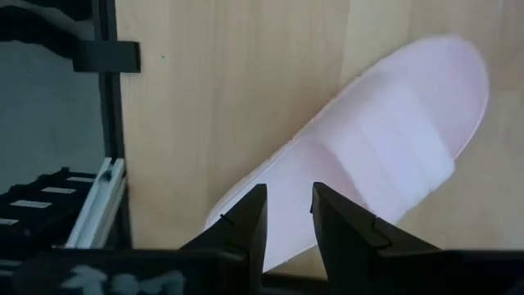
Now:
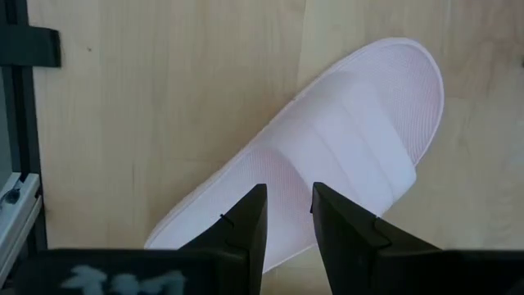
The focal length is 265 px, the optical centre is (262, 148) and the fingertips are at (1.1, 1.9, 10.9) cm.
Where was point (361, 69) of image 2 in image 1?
[401, 68]
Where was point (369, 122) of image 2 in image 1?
[410, 118]
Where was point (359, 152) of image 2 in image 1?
[400, 146]
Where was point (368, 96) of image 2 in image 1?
[409, 93]
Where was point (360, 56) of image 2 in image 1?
[401, 56]
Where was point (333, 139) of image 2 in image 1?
[374, 134]
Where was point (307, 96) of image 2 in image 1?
[348, 95]
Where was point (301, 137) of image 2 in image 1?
[344, 131]
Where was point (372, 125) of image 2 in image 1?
[413, 121]
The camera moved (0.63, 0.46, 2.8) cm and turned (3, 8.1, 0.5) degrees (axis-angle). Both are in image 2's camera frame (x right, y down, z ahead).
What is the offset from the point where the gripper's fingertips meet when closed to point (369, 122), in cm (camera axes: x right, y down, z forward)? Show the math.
Match in image 1: (410, 118)
Lens distortion: small
Without the rotation = (410, 118) rotated by (-3, -8.1, -0.5) degrees = (363, 132)
Disparity in y = 132 − 122 = 10 px
Pixels from centre = 132 − 148 = -16 px
Depth = (focal length × move down − pixels from centre × move ahead) / disparity = (265 × 0.46 − (-16) × 2.8) / 10 = (121.9 − (-44.8)) / 10 = 166.7 / 10 = 16.7 cm
Right of the camera = (x − centre x) × depth / focal length = (369 − 262) × 16.7 / 265 = 6.7 cm
Down from the camera = (y − centre y) × depth / focal length = (122 − 148) × 16.7 / 265 = -1.6 cm
Offset = (right, down, depth) − fingertips = (6.7, -1.6, 16.7) − (1.1, 1.9, 10.9) = (5.6, -3.5, 5.8) cm
If I closed now, would that point be between the fingertips? no
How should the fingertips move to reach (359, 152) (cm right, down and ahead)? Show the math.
Match in image 1: (400, 146)
Lens distortion: small
Without the rotation = (400, 146) rotated by (-3, -8.1, -0.5) degrees = (355, 159)
Disparity in y = 159 − 152 = 7 px, too small to triangulate
Depth by eye ≈ 17.2 cm
Right of the camera = (x − centre x) × depth / focal length = (359 − 262) × 17.2 / 265 = 6.3 cm
Down from the camera = (y − centre y) × depth / focal length = (152 − 148) × 17.2 / 265 = 0.3 cm
Offset = (right, down, depth) − fingertips = (6.3, 0.3, 17.2) − (1.1, 1.9, 10.9) = (5.2, -1.6, 6.3) cm
If I closed now, would that point be between the fingertips? no
